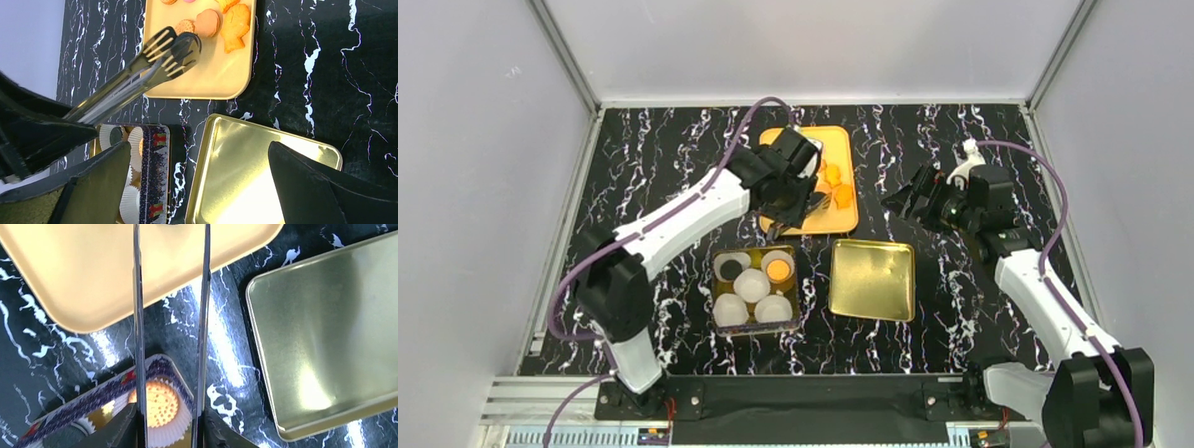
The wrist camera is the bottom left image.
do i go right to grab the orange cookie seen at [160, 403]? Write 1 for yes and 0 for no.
0
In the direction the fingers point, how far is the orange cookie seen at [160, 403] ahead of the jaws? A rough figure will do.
Around 3 inches to go.
